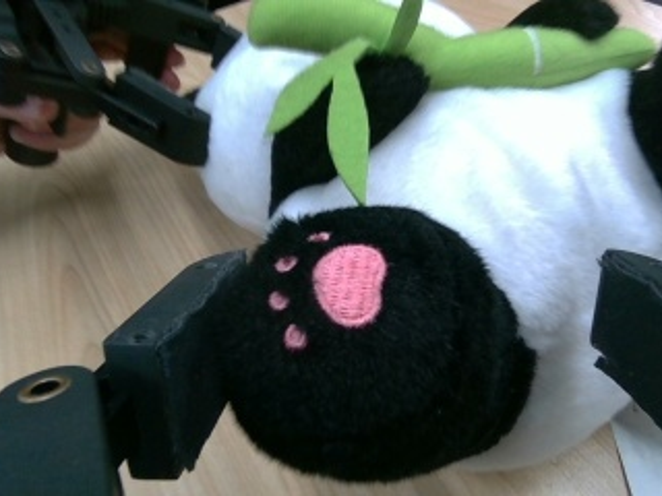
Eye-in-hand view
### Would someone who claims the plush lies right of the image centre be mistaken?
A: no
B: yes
A

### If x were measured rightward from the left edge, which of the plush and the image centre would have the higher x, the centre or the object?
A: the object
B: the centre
A

